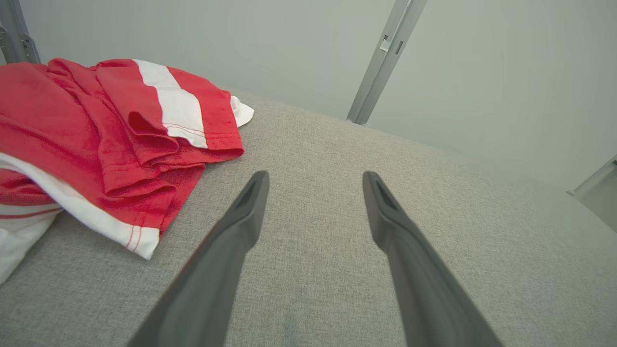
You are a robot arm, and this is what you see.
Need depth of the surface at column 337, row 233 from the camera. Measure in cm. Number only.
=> 22.9
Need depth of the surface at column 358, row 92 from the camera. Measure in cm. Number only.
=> 72.0
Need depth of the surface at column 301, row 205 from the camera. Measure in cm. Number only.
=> 24.4
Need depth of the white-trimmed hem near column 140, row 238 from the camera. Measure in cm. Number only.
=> 15.7
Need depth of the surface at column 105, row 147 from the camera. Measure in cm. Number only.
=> 16.8
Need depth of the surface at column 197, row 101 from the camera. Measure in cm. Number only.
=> 24.6
